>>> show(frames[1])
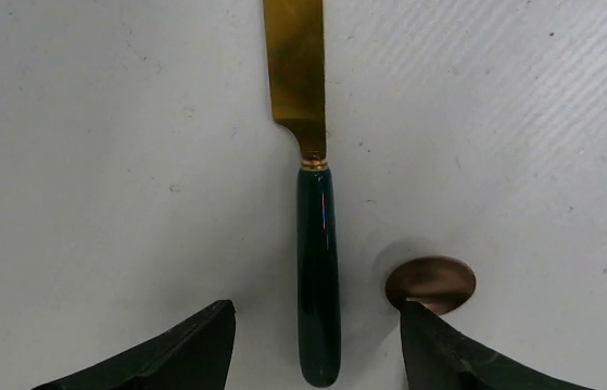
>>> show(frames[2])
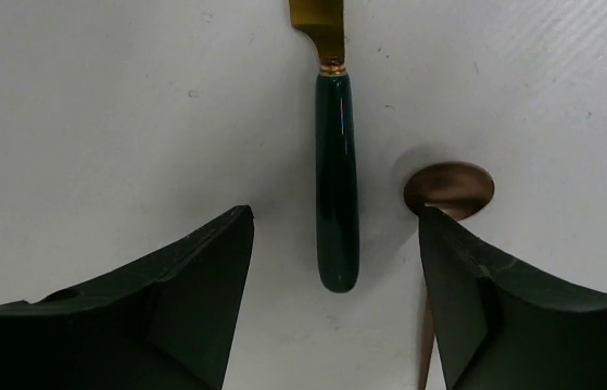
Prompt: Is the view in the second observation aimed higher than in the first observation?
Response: No

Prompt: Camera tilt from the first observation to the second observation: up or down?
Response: Down

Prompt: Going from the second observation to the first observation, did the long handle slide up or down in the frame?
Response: Down

